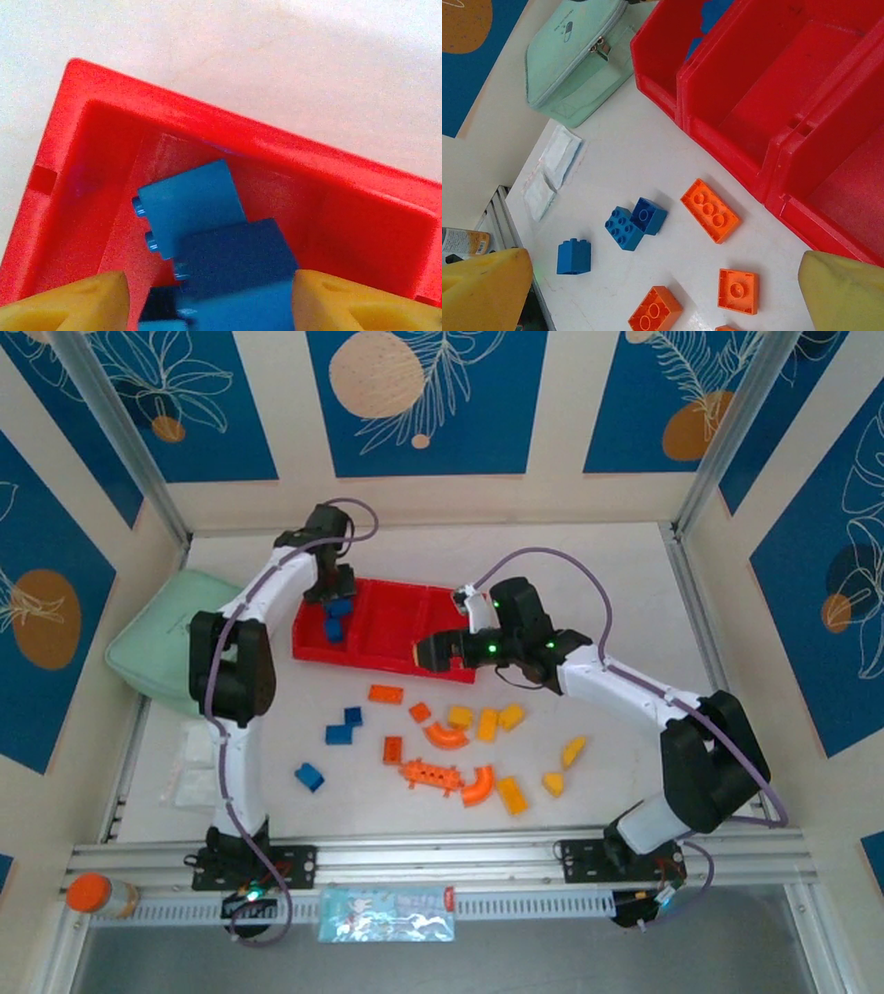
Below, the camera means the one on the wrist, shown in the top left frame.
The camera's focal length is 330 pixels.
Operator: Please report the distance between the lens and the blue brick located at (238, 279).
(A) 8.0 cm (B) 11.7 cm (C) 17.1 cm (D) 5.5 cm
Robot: B
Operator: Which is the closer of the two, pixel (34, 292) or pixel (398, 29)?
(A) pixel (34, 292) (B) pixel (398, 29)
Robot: A
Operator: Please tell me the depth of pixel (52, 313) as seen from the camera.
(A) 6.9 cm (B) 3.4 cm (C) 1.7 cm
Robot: A
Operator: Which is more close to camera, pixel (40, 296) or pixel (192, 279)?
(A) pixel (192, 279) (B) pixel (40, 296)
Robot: B
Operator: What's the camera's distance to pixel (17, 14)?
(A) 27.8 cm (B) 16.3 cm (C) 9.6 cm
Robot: B
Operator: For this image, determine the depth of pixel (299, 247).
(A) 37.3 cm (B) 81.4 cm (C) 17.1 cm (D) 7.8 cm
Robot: C
